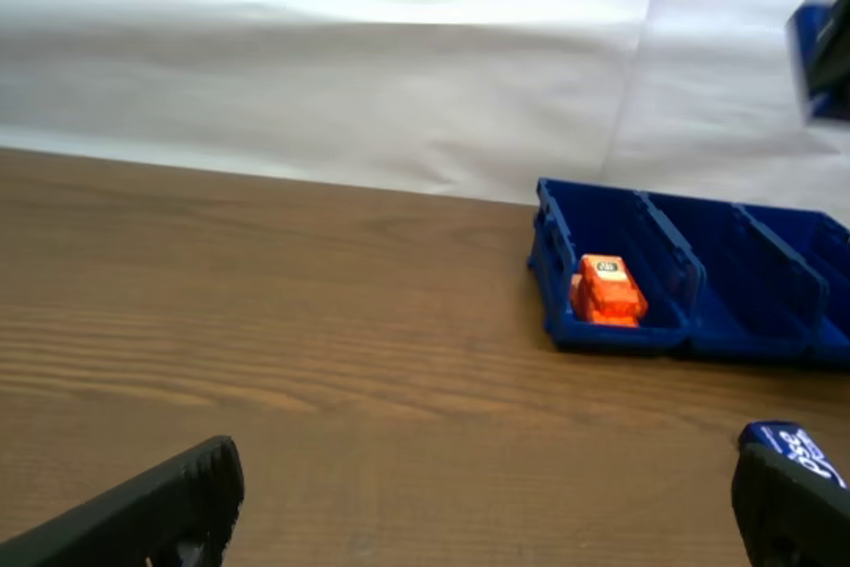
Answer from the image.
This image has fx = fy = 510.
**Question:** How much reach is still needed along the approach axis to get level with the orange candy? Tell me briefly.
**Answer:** 27.7 cm from the fingertips.

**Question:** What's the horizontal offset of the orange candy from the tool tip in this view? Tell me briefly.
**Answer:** 7.9 cm to the right or so.

